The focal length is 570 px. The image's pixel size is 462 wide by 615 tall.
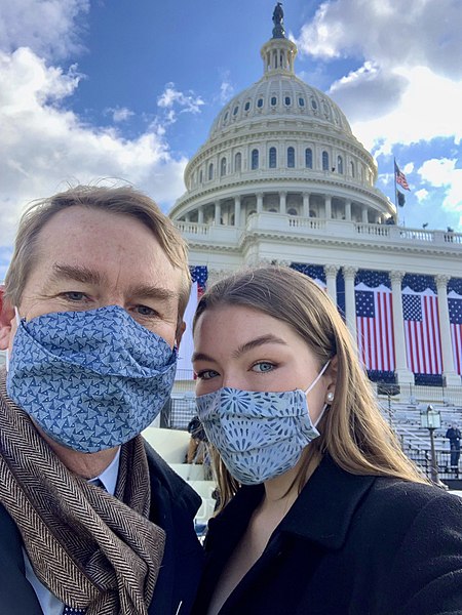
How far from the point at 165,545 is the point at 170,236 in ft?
3.94

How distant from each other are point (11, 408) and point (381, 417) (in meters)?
1.52

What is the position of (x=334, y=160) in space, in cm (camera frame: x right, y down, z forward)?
(1093, -1560, 6047)

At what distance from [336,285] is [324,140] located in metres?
27.9

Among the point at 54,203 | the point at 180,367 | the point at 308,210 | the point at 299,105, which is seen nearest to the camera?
the point at 54,203

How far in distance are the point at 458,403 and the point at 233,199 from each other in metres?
29.8

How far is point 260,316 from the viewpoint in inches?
98.1

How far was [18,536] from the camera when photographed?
173cm

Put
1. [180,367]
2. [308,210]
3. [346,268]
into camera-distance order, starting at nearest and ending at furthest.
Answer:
[180,367] → [346,268] → [308,210]

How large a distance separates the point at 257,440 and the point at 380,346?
31.7 m

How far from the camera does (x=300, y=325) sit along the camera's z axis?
2.49m

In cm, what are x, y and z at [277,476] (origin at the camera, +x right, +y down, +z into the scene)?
(21, 75, 252)

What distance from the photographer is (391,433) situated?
8.32 ft

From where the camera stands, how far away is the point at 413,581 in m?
1.63

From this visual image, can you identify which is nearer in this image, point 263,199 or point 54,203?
point 54,203

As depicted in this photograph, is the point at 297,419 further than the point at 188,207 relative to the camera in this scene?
No

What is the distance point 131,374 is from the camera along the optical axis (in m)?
2.05

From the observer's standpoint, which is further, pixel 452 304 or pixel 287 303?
pixel 452 304

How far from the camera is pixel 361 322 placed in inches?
1335

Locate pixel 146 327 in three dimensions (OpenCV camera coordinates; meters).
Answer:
(-0.33, 0.08, 2.23)

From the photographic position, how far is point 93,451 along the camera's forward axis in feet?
6.41

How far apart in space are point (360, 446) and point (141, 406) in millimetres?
932

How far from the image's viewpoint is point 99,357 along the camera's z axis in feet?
6.62
